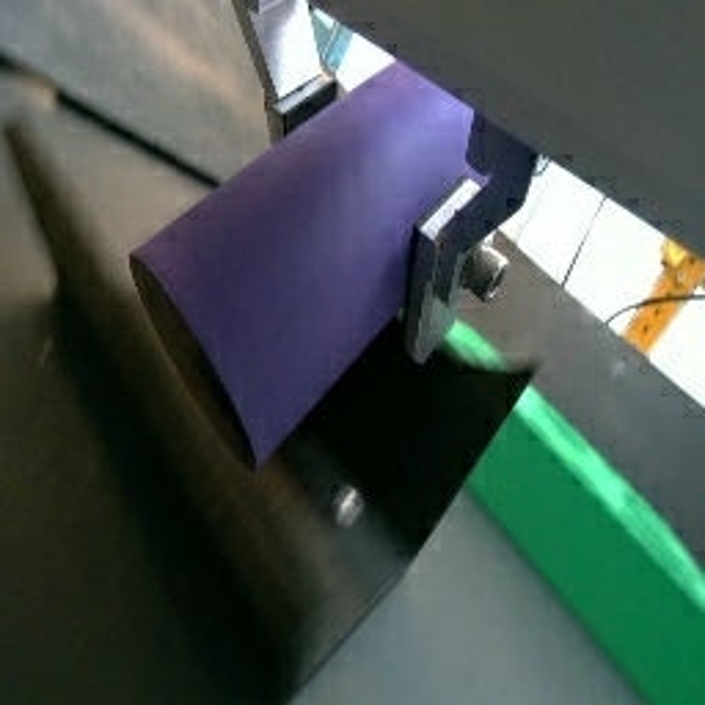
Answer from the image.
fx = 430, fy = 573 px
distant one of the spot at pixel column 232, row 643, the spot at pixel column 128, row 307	The spot at pixel column 128, row 307
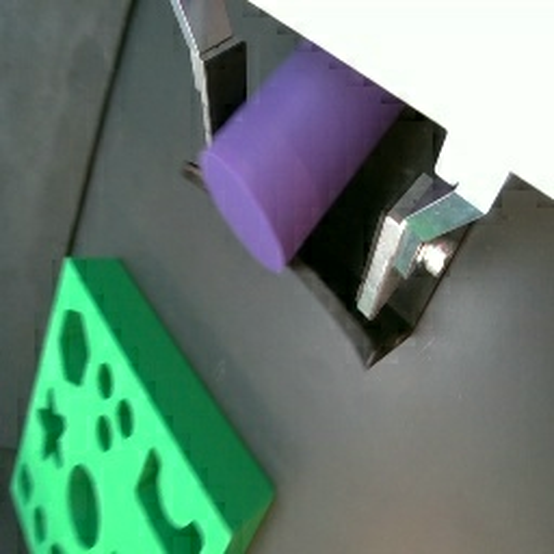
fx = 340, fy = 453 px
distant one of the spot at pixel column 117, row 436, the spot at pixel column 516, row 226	The spot at pixel column 117, row 436
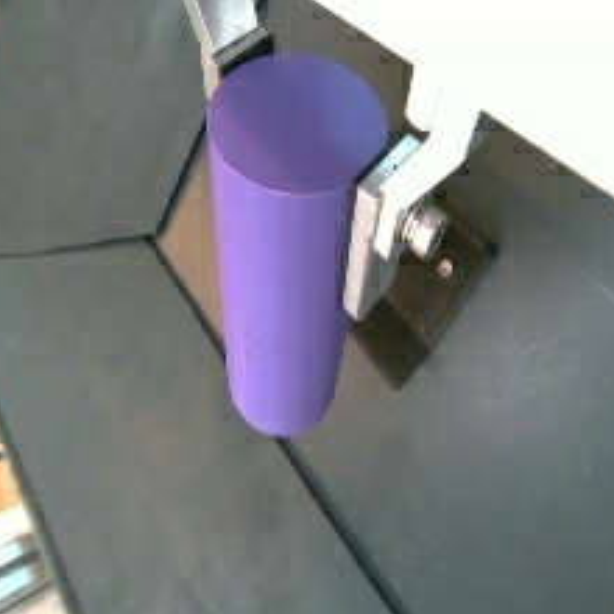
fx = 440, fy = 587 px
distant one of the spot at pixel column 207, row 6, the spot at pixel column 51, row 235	The spot at pixel column 51, row 235
